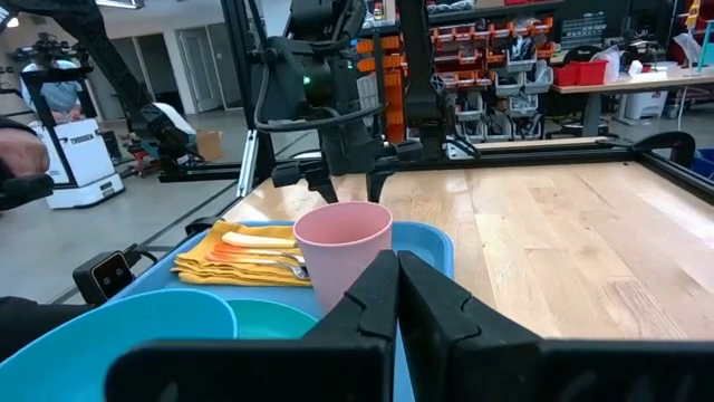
Can you tell me whether the spot at 633,238 or the spot at 78,209 is closer to the camera?
=> the spot at 633,238
I wonder if the spot at 254,304 is further away from the camera than the spot at 210,290. Yes or no?
=> no
Given the spot at 430,105 and the spot at 608,213, return the one closer to the camera.
=> the spot at 608,213
Find the distance between the spot at 398,195 and the camera. In cm, please.
=> approx. 62.9 cm
What's the straight distance from the spot at 608,213 over to the spot at 210,290 in cm?
=> approx. 52.5 cm
